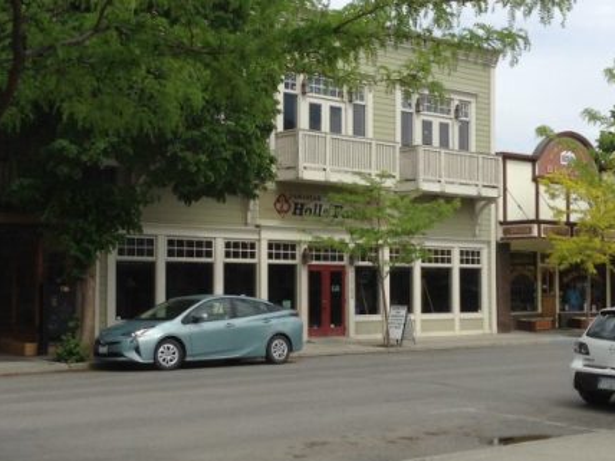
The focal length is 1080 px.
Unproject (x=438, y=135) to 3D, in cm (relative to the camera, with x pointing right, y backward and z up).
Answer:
(381, -3157, 275)

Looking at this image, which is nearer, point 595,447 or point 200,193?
point 595,447

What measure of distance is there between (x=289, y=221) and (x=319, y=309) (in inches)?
101

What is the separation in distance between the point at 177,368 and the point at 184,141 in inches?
181

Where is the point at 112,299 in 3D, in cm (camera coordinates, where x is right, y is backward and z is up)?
(-446, -2476, -158)

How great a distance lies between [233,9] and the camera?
7.13 meters

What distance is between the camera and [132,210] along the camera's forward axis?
72.2 ft

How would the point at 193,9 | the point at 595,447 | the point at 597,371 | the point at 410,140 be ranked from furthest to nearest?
the point at 410,140, the point at 597,371, the point at 595,447, the point at 193,9

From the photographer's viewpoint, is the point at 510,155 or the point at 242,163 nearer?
the point at 242,163

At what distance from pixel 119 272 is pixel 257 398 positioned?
10919 millimetres

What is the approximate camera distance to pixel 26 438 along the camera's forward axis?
11077 mm

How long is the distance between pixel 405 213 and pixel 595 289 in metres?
14.1

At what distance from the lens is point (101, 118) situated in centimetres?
750

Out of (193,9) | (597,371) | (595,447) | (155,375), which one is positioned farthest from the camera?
(155,375)

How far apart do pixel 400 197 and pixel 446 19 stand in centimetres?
1983

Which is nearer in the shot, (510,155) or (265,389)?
(265,389)

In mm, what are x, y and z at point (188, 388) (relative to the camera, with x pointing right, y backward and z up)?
(-1778, -16229, -2370)

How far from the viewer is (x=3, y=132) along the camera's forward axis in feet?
74.6

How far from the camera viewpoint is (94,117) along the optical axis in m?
7.49

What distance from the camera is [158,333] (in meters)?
19.8

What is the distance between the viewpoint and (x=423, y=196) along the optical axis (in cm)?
3022

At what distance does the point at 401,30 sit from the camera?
689 centimetres

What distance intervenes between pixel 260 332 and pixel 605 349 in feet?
29.3
